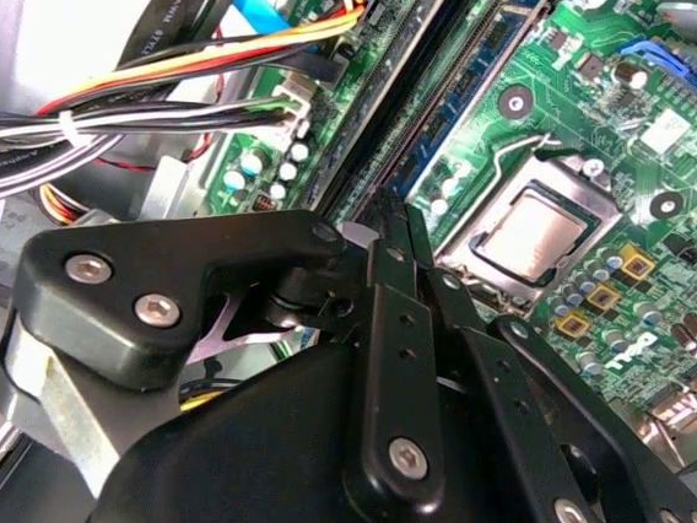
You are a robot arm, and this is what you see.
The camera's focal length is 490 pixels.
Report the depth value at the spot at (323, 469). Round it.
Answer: Its depth is about 7 centimeters.
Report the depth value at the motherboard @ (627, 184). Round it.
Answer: Its depth is about 18 centimeters.
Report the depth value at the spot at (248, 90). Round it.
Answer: Its depth is about 18 centimeters.
